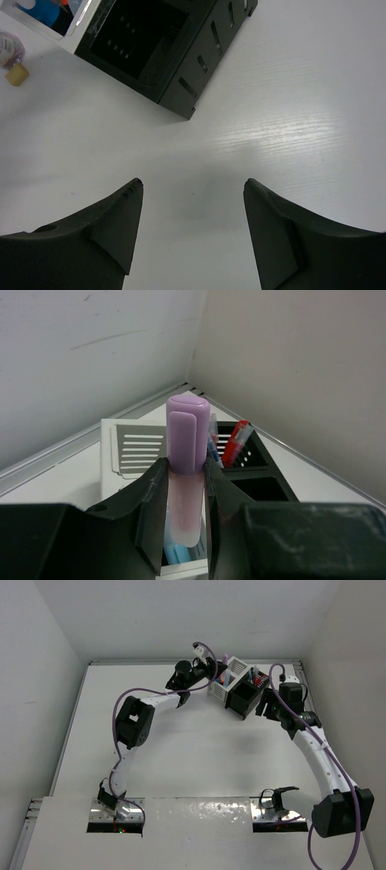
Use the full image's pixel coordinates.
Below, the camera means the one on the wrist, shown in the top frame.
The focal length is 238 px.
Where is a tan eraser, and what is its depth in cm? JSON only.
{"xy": [17, 73], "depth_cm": 39.4}
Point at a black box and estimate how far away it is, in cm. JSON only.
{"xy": [187, 78], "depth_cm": 24.9}
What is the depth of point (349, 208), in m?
0.302
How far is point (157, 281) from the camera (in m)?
0.352
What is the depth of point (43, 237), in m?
0.061
